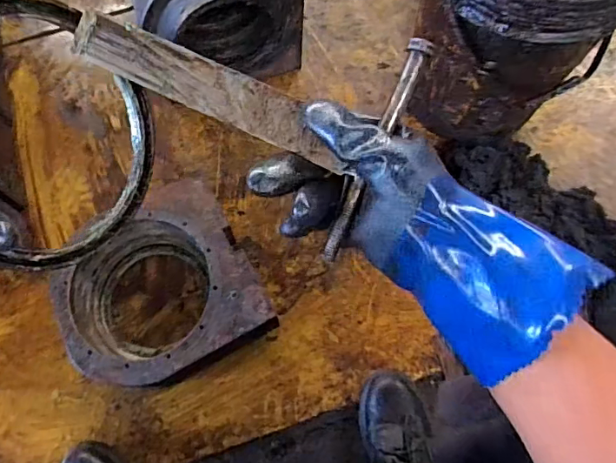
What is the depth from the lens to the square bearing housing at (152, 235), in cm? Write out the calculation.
Edge pixels: (67, 356), (251, 263)
True size across the line of sight: about 35.6 cm
Size in pixels = sqrt((251 - 67)^2 + (356 - 263)^2) = 206 px
Focal length: about 490 px
Distance from the camera = focal length * true size / size in pixels = 490 * 35.6 / 206 = 84.7 cm
